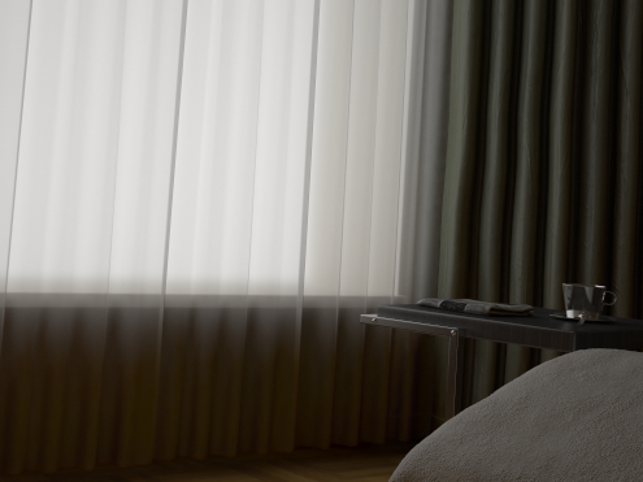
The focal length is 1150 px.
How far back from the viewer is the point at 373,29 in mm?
3453

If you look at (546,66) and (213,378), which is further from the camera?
(546,66)

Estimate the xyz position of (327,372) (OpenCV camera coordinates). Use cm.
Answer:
(2, 38, 340)

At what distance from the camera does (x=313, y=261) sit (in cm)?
341

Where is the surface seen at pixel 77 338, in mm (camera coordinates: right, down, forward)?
(-624, 249, 2922)

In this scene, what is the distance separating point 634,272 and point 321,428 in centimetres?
108

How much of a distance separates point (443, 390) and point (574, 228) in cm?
64

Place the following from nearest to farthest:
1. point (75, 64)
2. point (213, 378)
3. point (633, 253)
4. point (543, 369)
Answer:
point (543, 369), point (75, 64), point (213, 378), point (633, 253)

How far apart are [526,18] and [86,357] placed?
170 centimetres

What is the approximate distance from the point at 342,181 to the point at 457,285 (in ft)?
1.71

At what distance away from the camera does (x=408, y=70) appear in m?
3.60

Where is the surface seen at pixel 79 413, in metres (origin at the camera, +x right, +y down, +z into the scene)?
(-0.62, 0.44, 2.93)

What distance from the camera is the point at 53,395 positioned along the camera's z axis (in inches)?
112

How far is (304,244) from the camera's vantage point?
3318 mm

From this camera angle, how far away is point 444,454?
185cm

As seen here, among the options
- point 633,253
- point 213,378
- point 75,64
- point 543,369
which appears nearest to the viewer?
point 543,369

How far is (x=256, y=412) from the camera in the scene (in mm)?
3276

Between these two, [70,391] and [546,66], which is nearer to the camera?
[70,391]

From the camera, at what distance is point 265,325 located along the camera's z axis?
3263 millimetres

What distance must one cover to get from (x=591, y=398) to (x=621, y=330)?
65 centimetres

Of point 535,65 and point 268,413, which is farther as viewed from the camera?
point 535,65

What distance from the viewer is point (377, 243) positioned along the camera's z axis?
355 cm

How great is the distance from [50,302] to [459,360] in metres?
1.03
